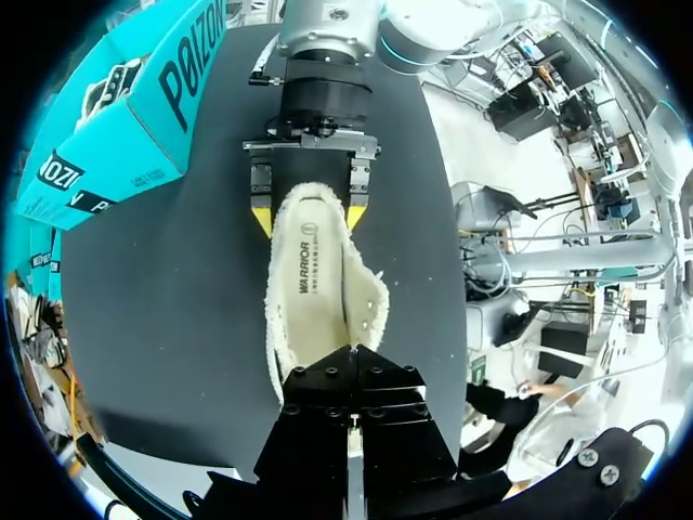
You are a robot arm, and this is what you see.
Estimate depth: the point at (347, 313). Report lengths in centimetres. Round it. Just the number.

22

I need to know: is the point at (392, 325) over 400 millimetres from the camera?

No

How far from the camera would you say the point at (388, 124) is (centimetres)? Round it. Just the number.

30

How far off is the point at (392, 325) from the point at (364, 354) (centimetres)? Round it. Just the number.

18

